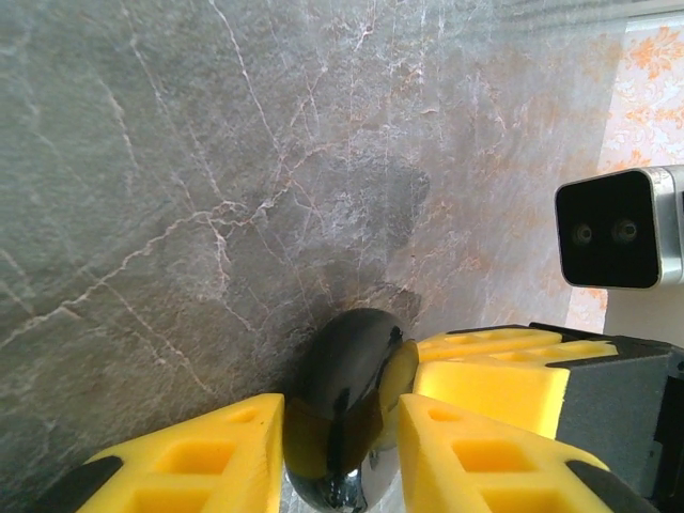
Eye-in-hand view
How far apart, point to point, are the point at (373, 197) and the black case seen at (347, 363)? Straight line: 4.8 cm.
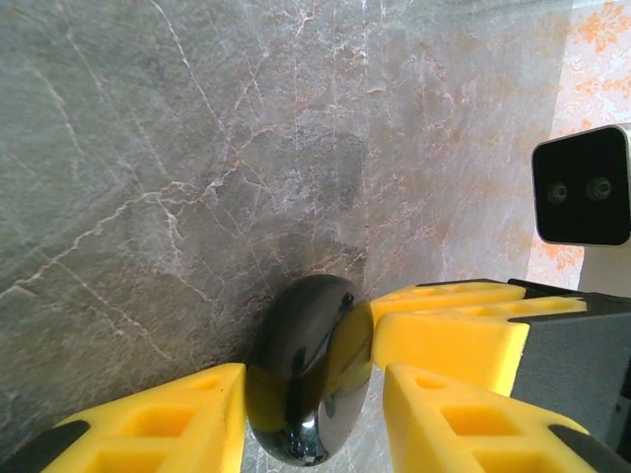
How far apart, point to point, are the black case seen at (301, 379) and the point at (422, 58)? Straight line: 13.4 cm.
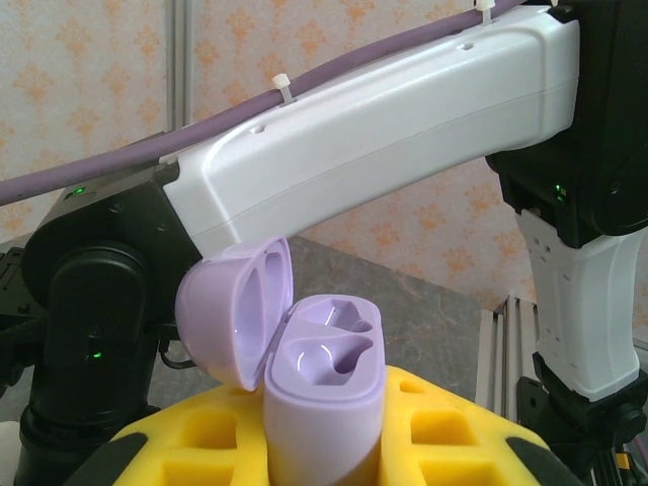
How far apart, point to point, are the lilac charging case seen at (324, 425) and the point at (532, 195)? Straight line: 23.6 cm.
